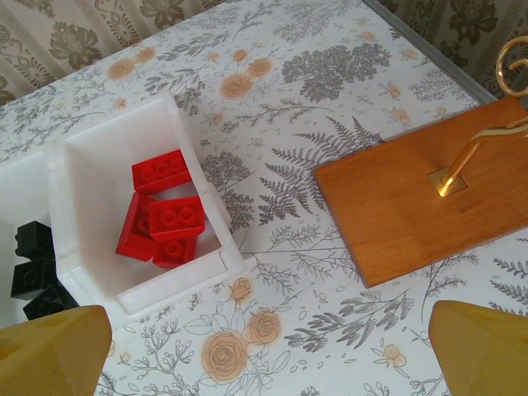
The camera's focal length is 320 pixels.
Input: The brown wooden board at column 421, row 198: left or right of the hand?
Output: right
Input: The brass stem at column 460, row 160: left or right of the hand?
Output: right
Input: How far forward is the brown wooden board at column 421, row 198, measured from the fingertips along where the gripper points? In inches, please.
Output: 7.4 inches
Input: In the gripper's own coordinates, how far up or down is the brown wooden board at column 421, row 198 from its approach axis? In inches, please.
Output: 2.0 inches down
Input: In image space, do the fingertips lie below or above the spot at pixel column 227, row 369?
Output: above
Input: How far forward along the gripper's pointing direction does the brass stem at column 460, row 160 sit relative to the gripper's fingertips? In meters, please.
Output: 0.171 meters
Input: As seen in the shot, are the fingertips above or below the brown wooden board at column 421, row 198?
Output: below
